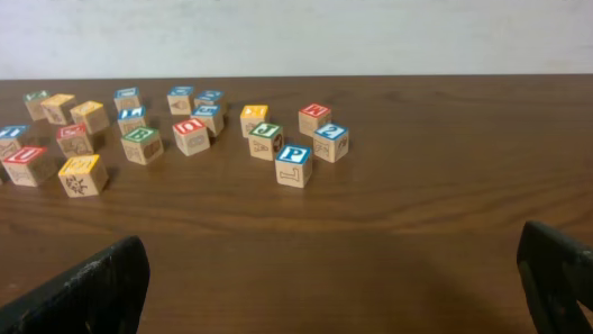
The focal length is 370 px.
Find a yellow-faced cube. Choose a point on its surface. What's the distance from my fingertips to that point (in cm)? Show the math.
Where the fingertips would meet: at (323, 263), depth ≈ 9.5 cm
Yellow-faced cube: at (82, 174), depth ≈ 35.3 cm
Forward = object depth - fingertip depth = 35.3 - 9.5 = 25.8 cm
Right of the fingertips ≈ -23.5 cm
Down from the fingertips ≈ 0.9 cm
Distance = √(forward² + right² + down²) = √(25.8² + (-23.5)² + 0.9²) = 34.9 cm
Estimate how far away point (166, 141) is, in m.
0.454
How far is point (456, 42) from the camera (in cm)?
58.9
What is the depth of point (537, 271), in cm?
8.7
